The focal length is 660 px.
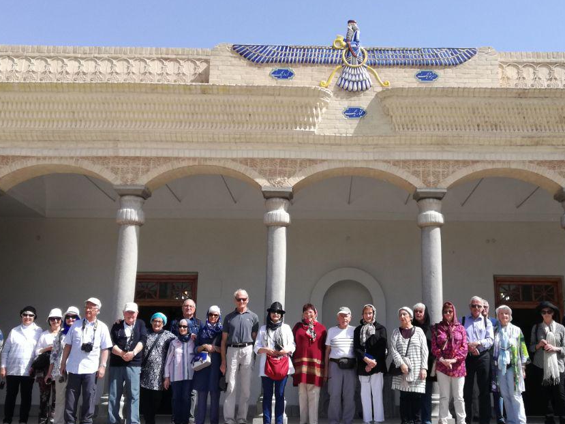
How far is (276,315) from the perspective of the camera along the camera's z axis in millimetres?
7367

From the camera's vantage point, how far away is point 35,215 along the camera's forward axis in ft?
40.0

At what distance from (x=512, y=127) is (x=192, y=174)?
4557 mm

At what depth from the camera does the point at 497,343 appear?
24.2 feet

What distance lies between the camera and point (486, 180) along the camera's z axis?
10783 mm

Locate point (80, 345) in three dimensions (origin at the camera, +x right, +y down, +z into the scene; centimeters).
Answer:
(-216, 143, 732)

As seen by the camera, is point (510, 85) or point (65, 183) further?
point (65, 183)

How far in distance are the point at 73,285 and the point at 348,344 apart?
641cm

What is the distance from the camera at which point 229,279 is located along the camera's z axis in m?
11.9

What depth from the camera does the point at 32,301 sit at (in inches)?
473

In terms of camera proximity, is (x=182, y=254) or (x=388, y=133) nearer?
(x=388, y=133)

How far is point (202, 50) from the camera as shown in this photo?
30.8ft

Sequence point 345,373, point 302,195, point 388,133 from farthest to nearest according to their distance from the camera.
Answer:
point 302,195, point 388,133, point 345,373

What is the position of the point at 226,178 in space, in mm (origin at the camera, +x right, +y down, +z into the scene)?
(-915, -559, 11069)

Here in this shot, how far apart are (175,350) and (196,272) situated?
433 centimetres

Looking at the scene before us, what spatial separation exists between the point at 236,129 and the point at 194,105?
0.63 meters

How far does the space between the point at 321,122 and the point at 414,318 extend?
3017 mm

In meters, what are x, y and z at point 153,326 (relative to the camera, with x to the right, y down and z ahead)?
(-1.49, 1.32, 7.83)

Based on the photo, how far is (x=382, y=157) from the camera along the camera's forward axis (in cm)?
890

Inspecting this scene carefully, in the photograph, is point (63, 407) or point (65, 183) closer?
point (63, 407)

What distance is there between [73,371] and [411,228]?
21.7ft

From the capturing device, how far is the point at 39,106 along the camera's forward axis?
9.11 meters

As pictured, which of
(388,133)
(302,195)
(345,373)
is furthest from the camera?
(302,195)
